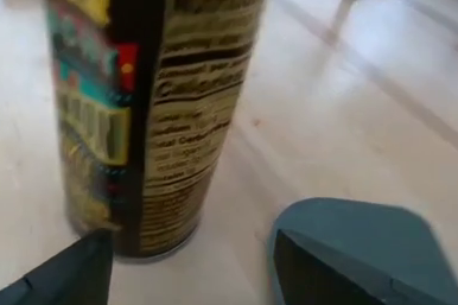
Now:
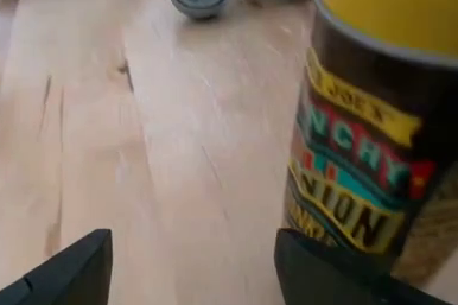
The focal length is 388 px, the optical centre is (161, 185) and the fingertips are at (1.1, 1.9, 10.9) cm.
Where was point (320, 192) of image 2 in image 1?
[71, 108]
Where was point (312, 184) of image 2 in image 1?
[65, 100]
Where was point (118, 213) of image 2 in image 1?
out of view
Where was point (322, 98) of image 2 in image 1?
out of view
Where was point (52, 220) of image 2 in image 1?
out of view
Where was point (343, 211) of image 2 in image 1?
[88, 124]
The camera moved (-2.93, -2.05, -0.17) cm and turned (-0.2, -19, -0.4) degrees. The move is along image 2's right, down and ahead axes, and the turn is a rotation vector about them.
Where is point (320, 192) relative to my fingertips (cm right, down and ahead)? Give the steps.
Match in image 1: (71, 108)
Lens distortion: small
Corrected for the turn = (71, 108) rotated by (0.2, 19, 0.4) degrees = (202, 108)
Parallax in x = 202 - 320 = -118 px
Pixels from centre = 202 - 161 = 41 px
Depth = (focal length * move right - pixels from centre * move ahead) / parallax = (388 * (-2.93) - 41 * (-0.17)) / (-118) = (-1136.84 - (-6.97)) / (-118) = -1129.87 / (-118) = 9.6 cm
Right of the camera = (x - centre x) * depth / focal length = (320 - 161) * 9.6 / 388 = 3.9 cm
Down from the camera = (y - centre y) * depth / focal length = (192 - 185) * 9.6 / 388 = 0.2 cm
From the fingertips = (right, down, depth) - fingertips = (3.9, 0.2, 9.6) - (1.1, 1.9, 10.9) = (2.8, -1.7, -1.3) cm
Between the fingers? no
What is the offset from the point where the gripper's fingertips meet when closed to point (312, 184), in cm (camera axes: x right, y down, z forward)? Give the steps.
Match in image 1: (65, 100)
Lens distortion: small
Corrected for the turn = (65, 100) rotated by (0.2, 19, 0.4) degrees = (196, 101)
Parallax in x = 196 - 312 = -116 px
Pixels from centre = 196 - 161 = 35 px
Depth = (focal length * move right - pixels from centre * move ahead) / parallax = (388 * (-2.93) - 35 * (-0.17)) / (-116) = (-1136.84 - (-5.95)) / (-116) = -1130.89 / (-116) = 9.7 cm
Right of the camera = (x - centre x) * depth / focal length = (312 - 161) * 9.7 / 388 = 3.8 cm
Down from the camera = (y - centre y) * depth / focal length = (184 - 185) * 9.7 / 388 = 0.0 cm
From the fingertips = (right, down, depth) - fingertips = (3.8, 0.0, 9.7) - (1.1, 1.9, 10.9) = (2.7, -1.9, -1.2) cm
Between the fingers? no
